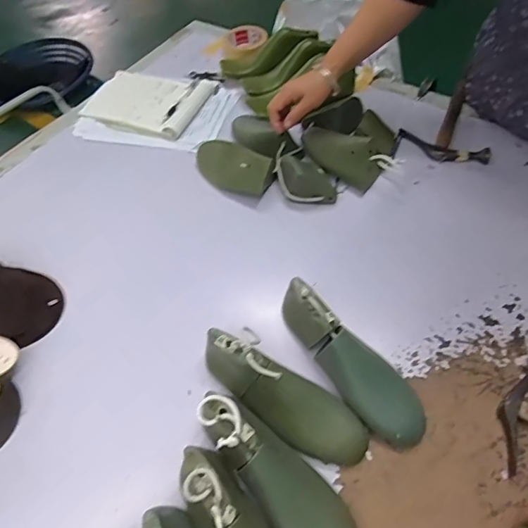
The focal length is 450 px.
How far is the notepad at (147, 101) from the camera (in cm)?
103.3
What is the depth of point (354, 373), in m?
0.575
